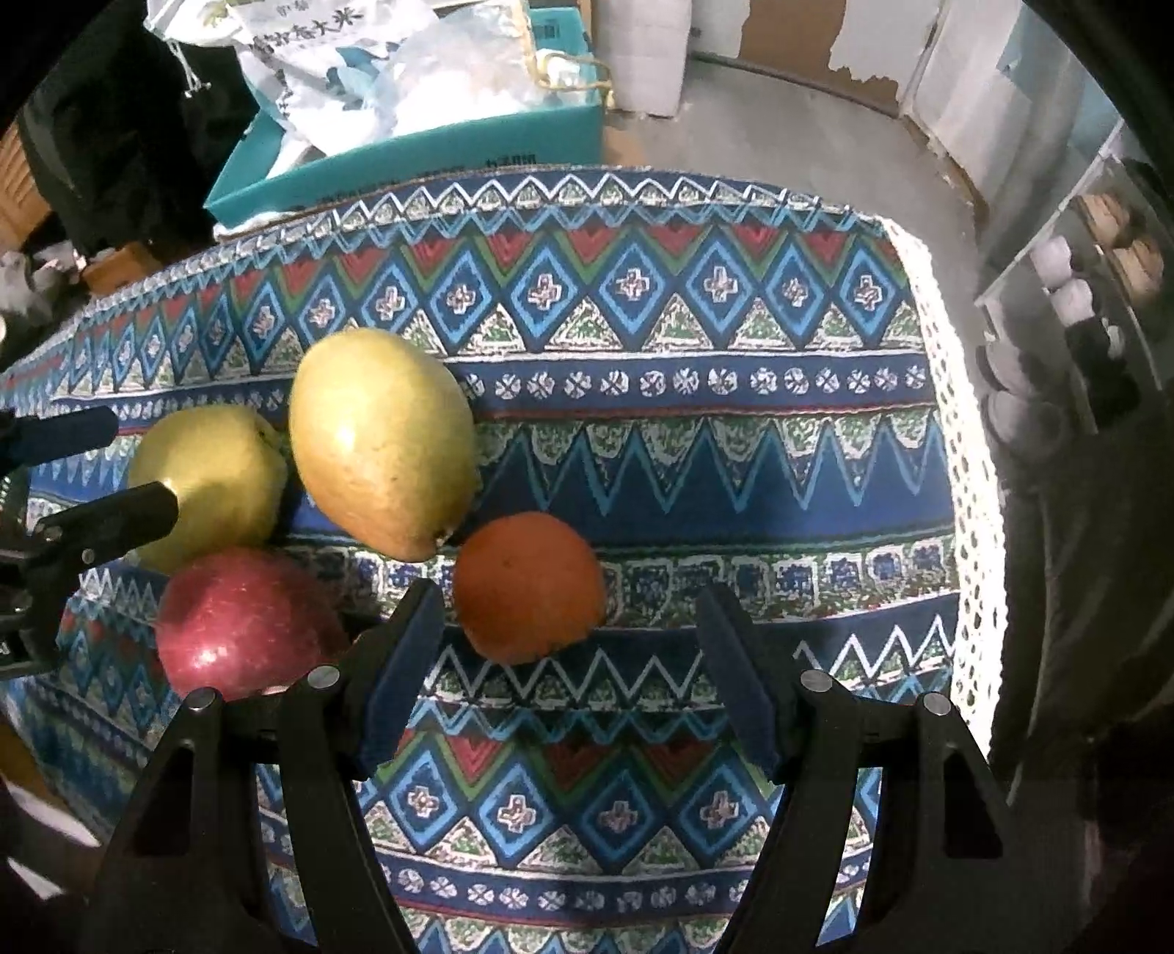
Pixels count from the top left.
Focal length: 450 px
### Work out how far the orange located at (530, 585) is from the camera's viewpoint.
0.118 m

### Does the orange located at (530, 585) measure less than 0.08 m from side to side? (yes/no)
Yes

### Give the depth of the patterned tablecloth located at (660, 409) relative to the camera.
0.167 m

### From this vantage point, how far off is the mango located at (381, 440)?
0.115 m

